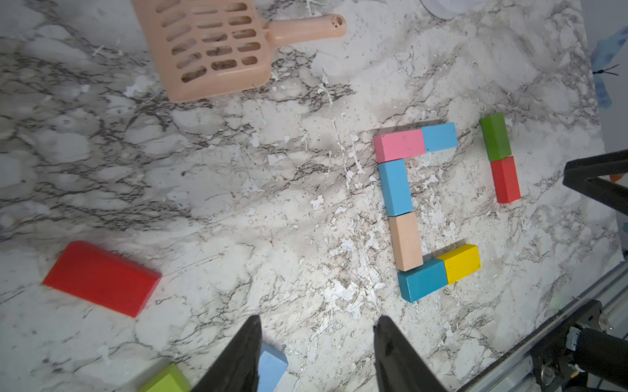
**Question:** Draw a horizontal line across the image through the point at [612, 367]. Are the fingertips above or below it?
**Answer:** above

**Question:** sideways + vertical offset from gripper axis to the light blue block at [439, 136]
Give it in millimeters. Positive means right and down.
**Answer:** [153, -30]

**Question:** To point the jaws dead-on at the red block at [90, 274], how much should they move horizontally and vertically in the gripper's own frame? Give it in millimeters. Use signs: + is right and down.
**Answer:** [-162, 27]

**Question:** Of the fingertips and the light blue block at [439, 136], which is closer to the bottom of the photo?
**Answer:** the fingertips

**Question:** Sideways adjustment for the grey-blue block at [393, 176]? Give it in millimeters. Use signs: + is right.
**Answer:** 87

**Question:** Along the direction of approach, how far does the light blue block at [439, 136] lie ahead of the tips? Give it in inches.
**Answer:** 8.5

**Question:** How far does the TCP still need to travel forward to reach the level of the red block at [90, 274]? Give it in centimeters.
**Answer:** 5.6

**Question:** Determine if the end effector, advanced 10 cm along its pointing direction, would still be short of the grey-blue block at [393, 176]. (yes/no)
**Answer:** yes

